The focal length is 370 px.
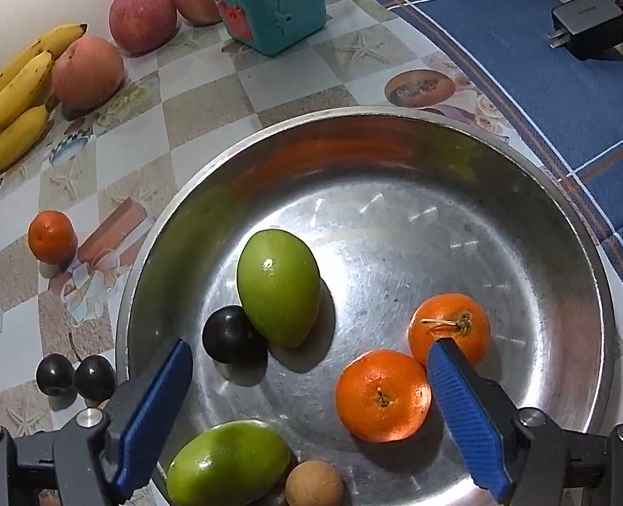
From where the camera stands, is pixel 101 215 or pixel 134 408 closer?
pixel 134 408

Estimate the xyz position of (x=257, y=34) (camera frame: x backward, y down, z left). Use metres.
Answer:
(-0.258, -0.174, 0.043)

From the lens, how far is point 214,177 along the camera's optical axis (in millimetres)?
194

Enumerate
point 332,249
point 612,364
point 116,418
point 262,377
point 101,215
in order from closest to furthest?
point 116,418, point 612,364, point 262,377, point 332,249, point 101,215

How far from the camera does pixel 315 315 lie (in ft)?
0.548

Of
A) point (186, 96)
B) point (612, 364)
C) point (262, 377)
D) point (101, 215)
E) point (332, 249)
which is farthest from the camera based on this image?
point (186, 96)

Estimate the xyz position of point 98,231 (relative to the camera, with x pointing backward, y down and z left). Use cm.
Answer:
(-23.1, -1.5, 15.0)

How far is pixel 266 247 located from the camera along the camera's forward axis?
16.6cm

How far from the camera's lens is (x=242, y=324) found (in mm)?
170

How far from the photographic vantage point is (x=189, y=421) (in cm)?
16.2

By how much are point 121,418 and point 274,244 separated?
10.8 centimetres

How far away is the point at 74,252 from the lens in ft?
0.749

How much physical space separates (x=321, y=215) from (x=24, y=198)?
272mm

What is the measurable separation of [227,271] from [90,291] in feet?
0.329

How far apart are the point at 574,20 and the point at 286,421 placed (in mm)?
372

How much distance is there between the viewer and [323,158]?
0.207m

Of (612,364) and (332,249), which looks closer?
(612,364)

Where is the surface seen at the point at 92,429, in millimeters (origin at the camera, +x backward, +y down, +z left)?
(-66, 40, 48)

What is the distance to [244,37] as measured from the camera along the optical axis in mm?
277

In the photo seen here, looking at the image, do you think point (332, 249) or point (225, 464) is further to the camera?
point (332, 249)

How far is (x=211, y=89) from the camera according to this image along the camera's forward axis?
0.270 m

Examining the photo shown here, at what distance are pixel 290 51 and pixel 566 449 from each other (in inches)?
12.34

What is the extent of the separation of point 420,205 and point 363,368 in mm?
101
